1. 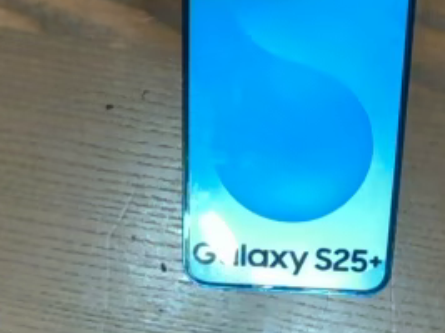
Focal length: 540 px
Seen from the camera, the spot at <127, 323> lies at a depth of 8.7 in.
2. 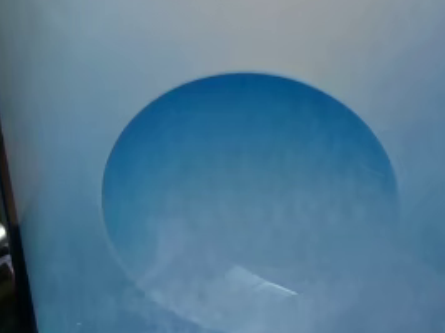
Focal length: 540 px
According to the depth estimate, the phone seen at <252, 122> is 2.9 in from the camera.
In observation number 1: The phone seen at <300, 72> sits 6.9 in from the camera.
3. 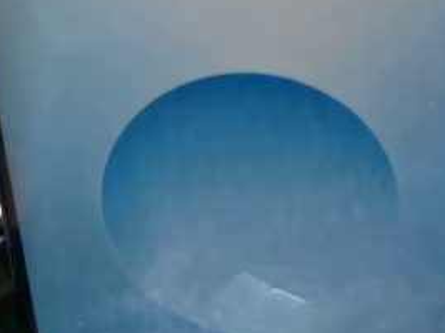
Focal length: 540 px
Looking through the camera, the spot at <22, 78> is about 3.0 in away.
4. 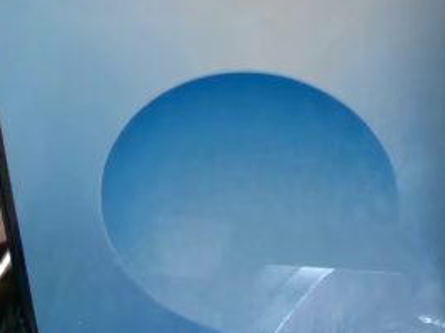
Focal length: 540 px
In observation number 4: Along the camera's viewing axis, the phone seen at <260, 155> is 3.0 in out.
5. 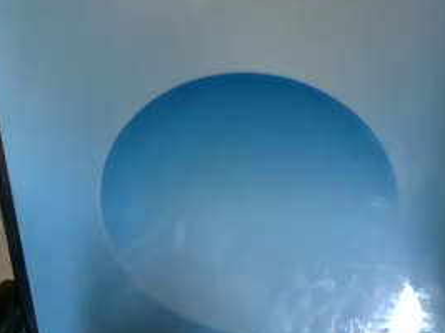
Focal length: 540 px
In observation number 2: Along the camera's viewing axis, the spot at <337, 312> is 3.4 in out.
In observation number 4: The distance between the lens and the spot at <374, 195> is 3.1 in.
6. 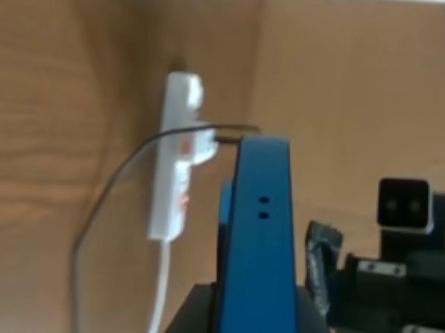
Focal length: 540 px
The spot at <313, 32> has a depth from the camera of 40.9 in.
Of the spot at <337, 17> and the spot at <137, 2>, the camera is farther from the spot at <337, 17>.
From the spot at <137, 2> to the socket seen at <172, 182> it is 8.6 in.
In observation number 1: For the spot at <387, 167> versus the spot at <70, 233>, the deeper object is the spot at <70, 233>.
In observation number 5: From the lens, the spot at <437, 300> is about 3.3 in away.
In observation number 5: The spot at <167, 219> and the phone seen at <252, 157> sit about 0.6 in from each other.
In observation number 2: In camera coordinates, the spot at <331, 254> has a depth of 3.3 in.
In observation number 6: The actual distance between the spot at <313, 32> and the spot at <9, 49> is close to 29.7 in.
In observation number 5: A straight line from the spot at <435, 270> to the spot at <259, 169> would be 1.2 in long.
